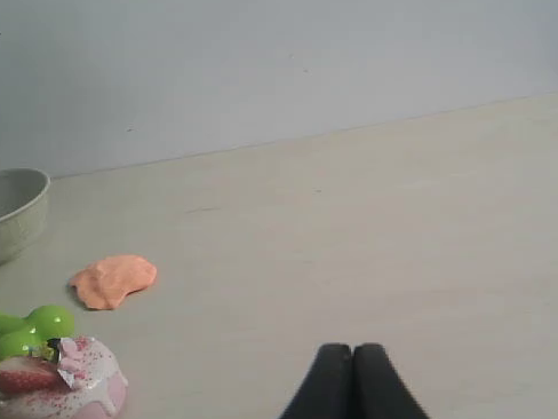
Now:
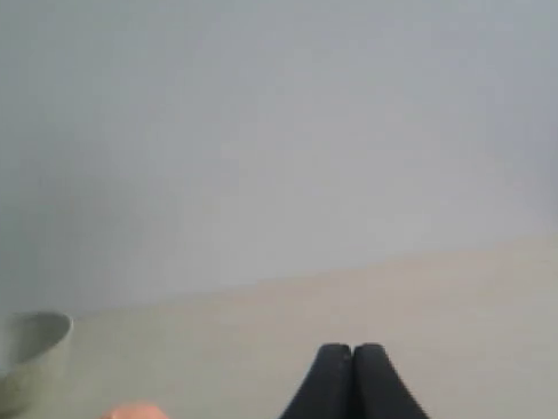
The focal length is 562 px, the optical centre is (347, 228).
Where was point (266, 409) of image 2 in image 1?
[253, 257]
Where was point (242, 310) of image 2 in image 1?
[226, 167]
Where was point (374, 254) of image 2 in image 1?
[362, 109]
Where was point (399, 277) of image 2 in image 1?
[388, 133]
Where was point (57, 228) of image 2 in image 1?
[21, 77]
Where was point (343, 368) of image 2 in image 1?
on the gripper
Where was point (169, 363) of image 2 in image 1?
[153, 216]
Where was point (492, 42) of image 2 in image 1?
out of view
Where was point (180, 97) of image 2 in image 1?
out of view
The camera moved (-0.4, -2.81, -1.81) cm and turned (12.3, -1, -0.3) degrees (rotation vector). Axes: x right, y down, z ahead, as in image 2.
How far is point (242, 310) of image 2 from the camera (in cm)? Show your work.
Same point in image 1: (226, 167)
Lens distortion: small
Corrected for the turn = (226, 167) rotated by (-12.3, 1, 0.3) degrees = (236, 288)
Disparity in y = 288 − 310 = -22 px
Pixels from centre = 288 − 228 = 60 px
Depth = (focal length × move down − pixels from centre × move ahead) ÷ disparity = (562 × (-2.81) − 60 × (-1.81)) ÷ (-22) = (-1579.22 − (-108.6)) ÷ (-22) = -1470.62 ÷ (-22) = 66.8 cm
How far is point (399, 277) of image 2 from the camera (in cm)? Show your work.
Same point in image 1: (388, 133)
Lens distortion: small
Corrected for the turn = (388, 133) rotated by (-12.3, 1, 0.3) degrees = (397, 255)
Disparity in y = 255 − 277 = -22 px
Pixels from centre = 255 − 228 = 27 px
Depth = (focal length × move down − pixels from centre × move ahead) ÷ disparity = (562 × (-2.81) − 27 × (-1.81)) ÷ (-22) = (-1579.22 − (-48.87)) ÷ (-22) = -1530.35 ÷ (-22) = 69.6 cm
